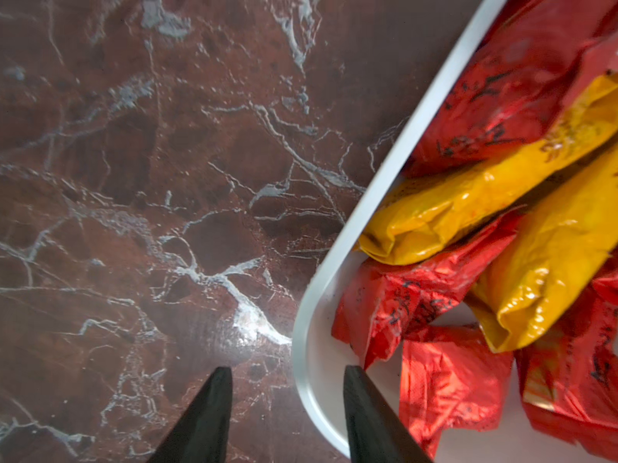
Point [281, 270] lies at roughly 166 mm from the camera.
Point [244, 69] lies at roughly 152 mm from the camera.
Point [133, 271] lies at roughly 165 mm from the camera.
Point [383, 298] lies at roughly 112 mm from the camera.
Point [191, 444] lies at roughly 59 mm from the camera.
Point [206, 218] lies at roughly 162 mm from the camera.
